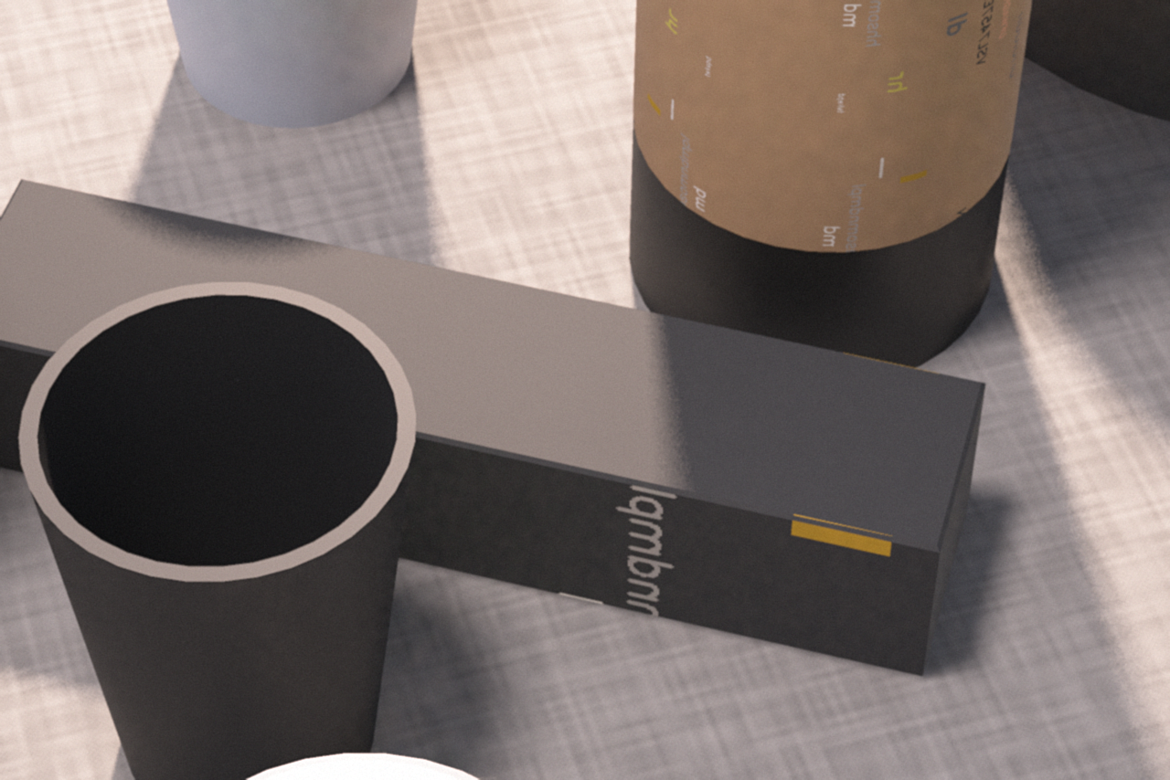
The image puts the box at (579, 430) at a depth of 25.5 inches.
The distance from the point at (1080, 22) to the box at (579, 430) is 6.8 inches.
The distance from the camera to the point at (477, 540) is 26.2 inches.
